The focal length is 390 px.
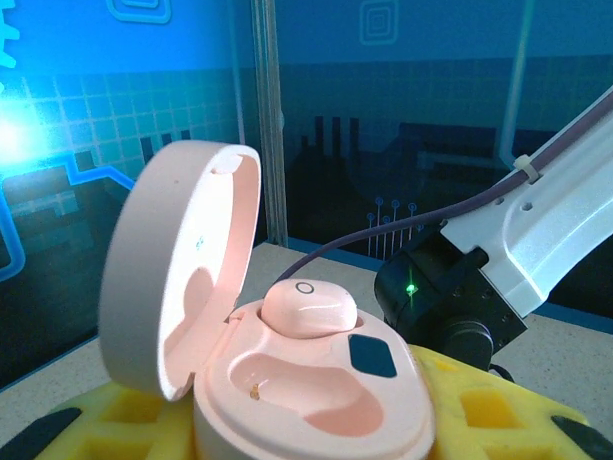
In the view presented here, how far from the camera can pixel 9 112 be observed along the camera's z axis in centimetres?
50.6

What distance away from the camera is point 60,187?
22.65 inches

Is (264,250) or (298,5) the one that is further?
(264,250)

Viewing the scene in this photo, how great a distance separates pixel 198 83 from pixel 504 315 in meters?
0.696

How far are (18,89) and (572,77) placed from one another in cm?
78.5

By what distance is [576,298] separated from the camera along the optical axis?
26.27 inches

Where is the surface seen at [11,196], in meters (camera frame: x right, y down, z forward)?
(-0.402, -0.046, 0.526)

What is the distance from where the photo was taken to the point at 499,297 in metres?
0.210

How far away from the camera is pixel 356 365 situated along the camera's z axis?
0.068 meters

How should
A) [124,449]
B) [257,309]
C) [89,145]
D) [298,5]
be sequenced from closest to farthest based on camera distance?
[124,449] < [257,309] < [89,145] < [298,5]

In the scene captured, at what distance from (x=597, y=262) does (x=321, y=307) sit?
728 mm

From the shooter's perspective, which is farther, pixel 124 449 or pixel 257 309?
pixel 257 309

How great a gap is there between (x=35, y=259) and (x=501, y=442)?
665mm

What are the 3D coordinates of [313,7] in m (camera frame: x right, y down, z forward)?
(0.014, -0.441, 0.764)

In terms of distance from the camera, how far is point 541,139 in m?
0.624

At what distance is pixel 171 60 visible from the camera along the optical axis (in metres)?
0.684

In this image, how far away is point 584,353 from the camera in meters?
0.561

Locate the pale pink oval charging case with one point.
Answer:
(308, 414)
